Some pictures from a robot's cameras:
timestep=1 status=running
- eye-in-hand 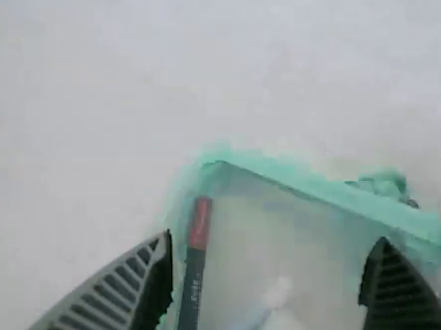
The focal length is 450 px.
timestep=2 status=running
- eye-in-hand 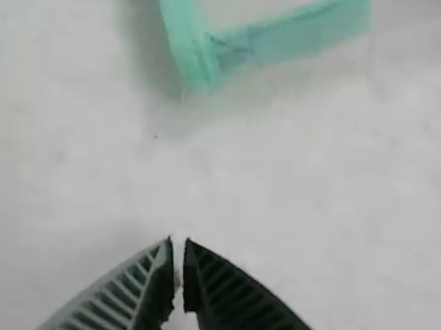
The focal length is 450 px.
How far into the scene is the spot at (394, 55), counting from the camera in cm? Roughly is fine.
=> approximately 15 cm
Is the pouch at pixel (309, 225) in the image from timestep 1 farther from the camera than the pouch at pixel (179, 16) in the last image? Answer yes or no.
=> yes
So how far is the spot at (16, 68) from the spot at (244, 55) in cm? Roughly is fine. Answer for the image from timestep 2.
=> approximately 8 cm
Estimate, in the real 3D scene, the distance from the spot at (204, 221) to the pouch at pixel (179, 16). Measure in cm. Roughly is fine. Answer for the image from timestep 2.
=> approximately 7 cm
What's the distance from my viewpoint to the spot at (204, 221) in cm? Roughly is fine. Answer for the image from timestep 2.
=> approximately 14 cm
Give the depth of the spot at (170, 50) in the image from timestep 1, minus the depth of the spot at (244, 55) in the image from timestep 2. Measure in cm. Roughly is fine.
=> 9 cm
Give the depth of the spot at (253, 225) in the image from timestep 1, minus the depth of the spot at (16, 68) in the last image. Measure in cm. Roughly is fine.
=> 6 cm
